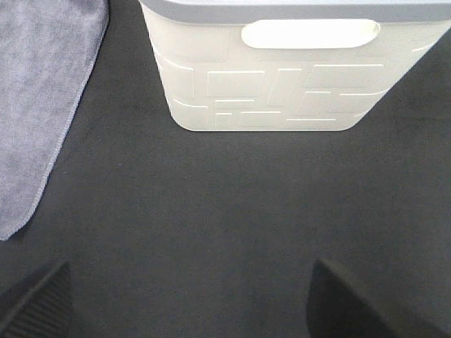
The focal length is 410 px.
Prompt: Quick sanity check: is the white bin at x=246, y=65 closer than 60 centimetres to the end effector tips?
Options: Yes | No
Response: Yes

